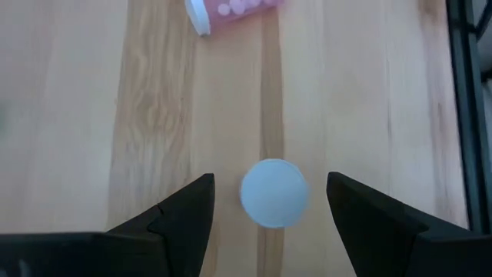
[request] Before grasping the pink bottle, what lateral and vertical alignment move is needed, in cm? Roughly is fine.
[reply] Left: 4 cm, up: 8 cm.
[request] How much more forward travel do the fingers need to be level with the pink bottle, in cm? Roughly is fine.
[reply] 9 cm.
